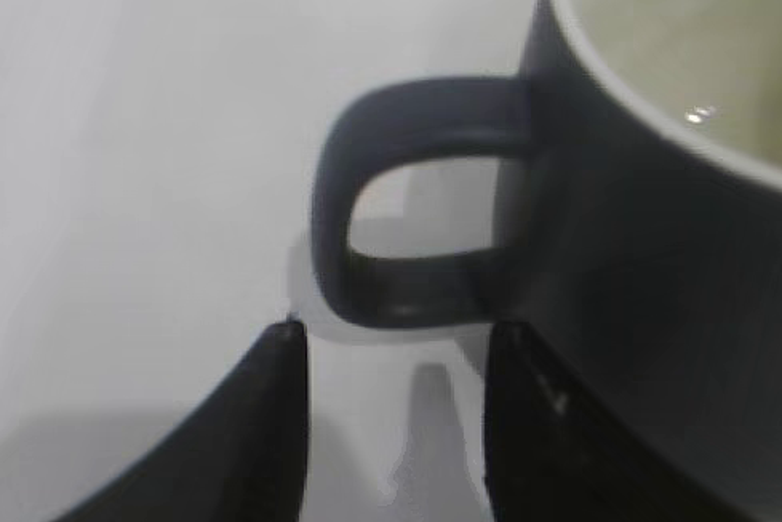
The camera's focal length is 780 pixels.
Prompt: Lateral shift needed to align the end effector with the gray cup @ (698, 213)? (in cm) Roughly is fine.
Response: 3 right

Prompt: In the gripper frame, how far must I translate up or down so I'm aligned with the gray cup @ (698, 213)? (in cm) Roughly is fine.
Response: 4 up

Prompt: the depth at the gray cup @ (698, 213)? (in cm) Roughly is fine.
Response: 9

